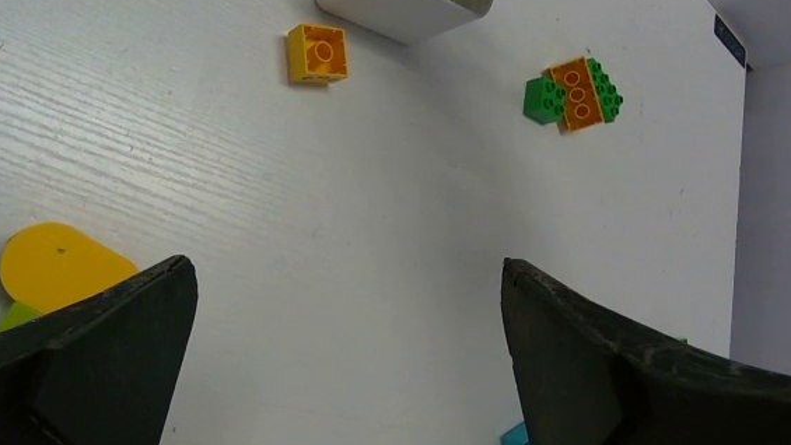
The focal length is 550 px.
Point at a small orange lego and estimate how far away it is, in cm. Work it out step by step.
Location: (315, 48)
Opposite edges: (287, 53), (346, 53)
Apparent span = 346 - 287 = 59 px
True span ~ 3.8 cm
Depth = focal length * true span / apparent span = 550 * 3.8 / 59 = 35.4 cm
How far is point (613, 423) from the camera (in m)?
0.080
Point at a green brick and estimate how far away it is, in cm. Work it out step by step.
Location: (546, 97)
Opposite edges: (544, 79), (544, 123)
Apparent span = 123 - 79 = 44 px
True span ~ 4.0 cm
Depth = focal length * true span / apparent span = 550 * 4.0 / 44 = 50.0 cm
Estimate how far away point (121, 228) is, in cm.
29.0
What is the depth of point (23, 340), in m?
0.087
